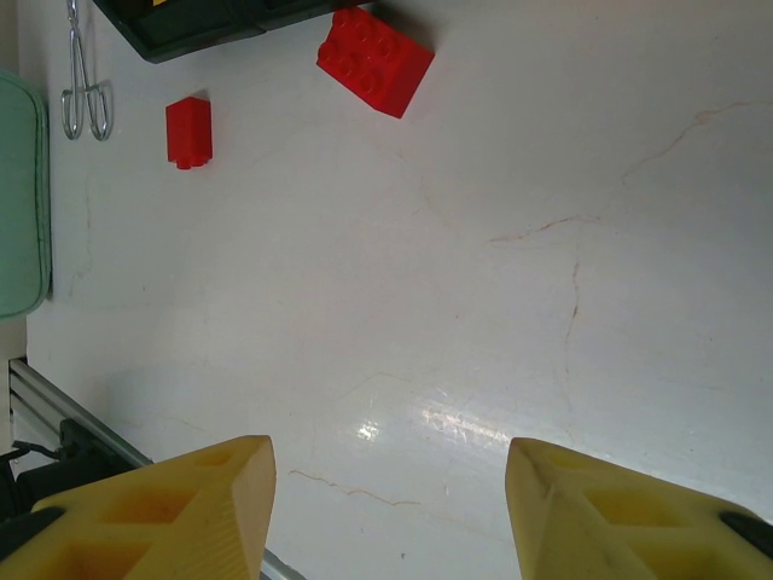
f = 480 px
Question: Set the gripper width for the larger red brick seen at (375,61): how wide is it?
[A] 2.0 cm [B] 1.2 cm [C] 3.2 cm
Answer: [C]

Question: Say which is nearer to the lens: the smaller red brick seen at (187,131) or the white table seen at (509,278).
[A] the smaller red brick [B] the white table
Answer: [B]

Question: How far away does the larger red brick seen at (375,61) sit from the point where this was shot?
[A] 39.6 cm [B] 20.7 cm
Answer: [B]

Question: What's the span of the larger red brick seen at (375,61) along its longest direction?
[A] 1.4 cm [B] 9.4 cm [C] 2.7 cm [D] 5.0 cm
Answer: [D]

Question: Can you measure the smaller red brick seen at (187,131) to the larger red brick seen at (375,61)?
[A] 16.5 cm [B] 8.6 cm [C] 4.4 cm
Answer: [A]

